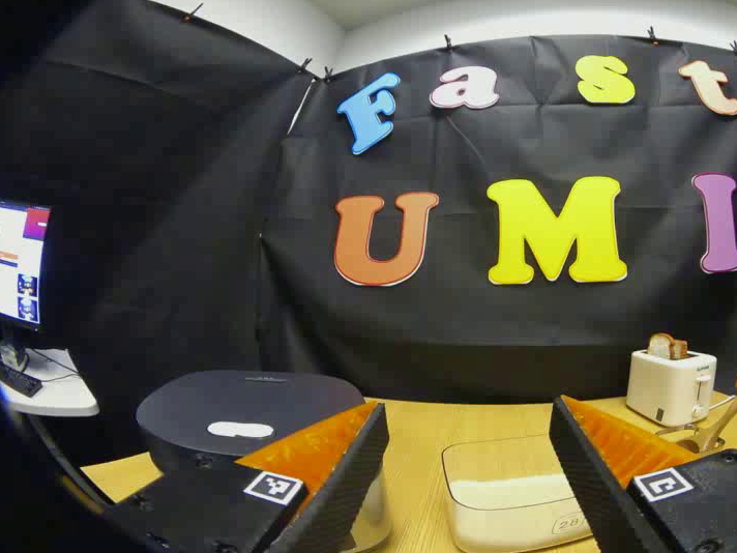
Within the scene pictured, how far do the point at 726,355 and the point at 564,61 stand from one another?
102.8 centimetres

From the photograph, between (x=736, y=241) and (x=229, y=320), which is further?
(x=229, y=320)

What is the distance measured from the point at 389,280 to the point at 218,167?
2.185 feet

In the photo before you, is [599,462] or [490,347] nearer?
[599,462]

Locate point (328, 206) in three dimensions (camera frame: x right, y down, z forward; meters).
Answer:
(-0.129, -0.235, 0.984)

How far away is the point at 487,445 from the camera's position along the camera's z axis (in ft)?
1.548

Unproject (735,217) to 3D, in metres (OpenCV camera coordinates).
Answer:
(0.807, -0.153, 0.379)

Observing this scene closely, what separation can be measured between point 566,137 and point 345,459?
85.6cm

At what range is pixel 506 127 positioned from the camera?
72.1 centimetres

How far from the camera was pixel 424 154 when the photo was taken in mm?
850

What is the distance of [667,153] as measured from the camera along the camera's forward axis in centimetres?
48.5

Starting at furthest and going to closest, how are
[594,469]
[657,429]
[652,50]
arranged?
1. [652,50]
2. [657,429]
3. [594,469]

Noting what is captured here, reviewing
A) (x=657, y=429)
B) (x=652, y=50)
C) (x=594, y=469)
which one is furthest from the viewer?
(x=652, y=50)

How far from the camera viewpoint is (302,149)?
104.6 centimetres

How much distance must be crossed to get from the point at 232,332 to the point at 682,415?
3.697 ft

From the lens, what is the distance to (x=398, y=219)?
0.866 meters

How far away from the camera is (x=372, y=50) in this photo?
4.488ft

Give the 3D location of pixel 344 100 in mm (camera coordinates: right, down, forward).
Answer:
(-134, -692, 1027)

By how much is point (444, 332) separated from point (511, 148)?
55.1cm

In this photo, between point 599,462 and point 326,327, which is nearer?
point 599,462

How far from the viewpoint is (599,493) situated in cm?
5.9

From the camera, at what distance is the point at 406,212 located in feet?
2.809

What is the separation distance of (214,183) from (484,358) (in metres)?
0.941
